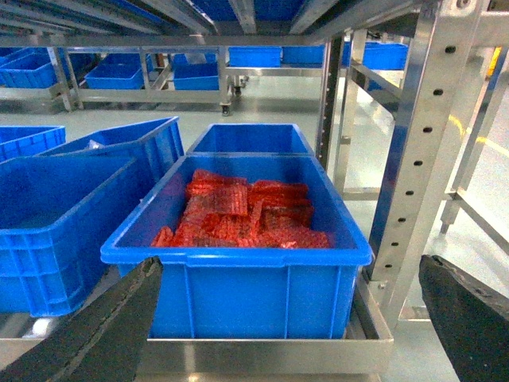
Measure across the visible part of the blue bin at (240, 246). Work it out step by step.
Physical span ≈ 34.6 cm
Opposite edges: (103, 245), (369, 247)
Span in pixels = √((369 − 103)² + (247 − 245)²) = 266 px
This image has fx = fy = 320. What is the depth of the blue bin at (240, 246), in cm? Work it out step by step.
Depth = focal length × physical span / span in pixels = 320 × 34.6 / 266 = 41.6 cm
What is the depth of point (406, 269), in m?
0.578
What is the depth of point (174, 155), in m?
1.165
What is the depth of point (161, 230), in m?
0.593
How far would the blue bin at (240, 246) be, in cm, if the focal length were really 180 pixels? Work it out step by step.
Depth = focal length × physical span / span in pixels = 180 × 34.6 / 266 = 23.4 cm
